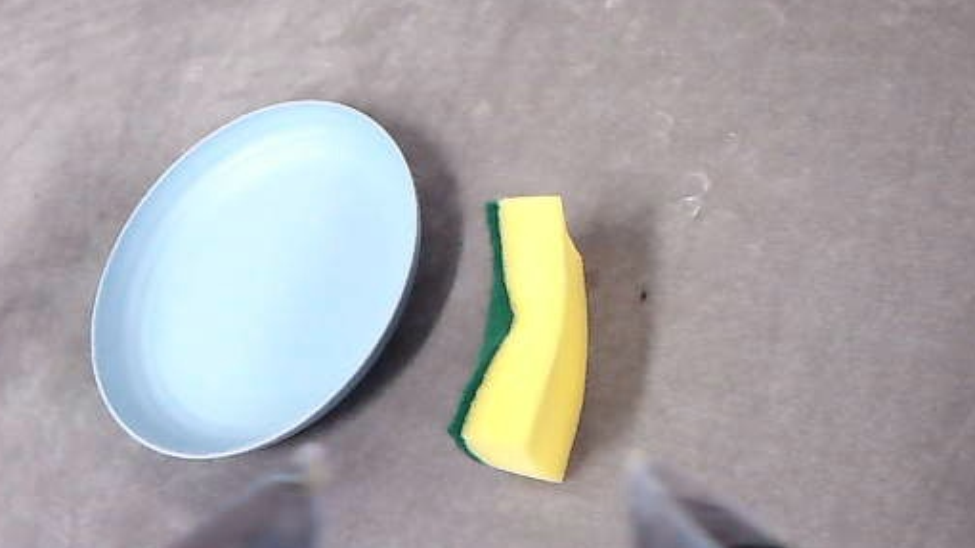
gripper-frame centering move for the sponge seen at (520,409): right by 1.6 cm, down by 7.1 cm
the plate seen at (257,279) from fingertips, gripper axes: left by 11.8 cm, down by 8.0 cm, forward by 32.5 cm
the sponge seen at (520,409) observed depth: 30.6 cm
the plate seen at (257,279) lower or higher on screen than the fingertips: higher
